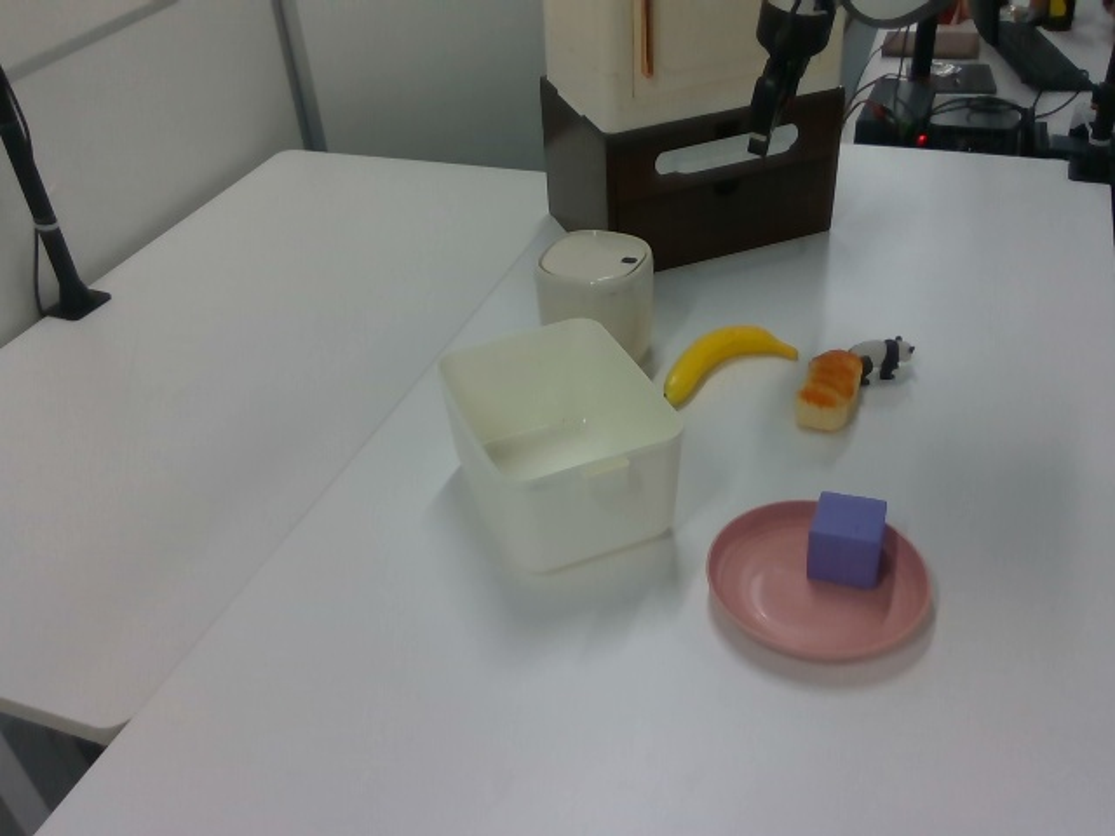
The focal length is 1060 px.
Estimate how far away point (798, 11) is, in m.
1.031
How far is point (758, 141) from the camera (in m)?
1.147
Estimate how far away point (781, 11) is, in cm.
105.8
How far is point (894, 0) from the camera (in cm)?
89.3
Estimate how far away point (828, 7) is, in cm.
102.0
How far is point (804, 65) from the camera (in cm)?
112.8
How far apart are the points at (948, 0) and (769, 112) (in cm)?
23.5
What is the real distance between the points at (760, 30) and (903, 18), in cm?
20.4
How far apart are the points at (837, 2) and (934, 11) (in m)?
0.148
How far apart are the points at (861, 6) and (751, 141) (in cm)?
25.9
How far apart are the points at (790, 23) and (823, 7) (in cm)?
4.3
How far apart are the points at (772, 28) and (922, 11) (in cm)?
19.6
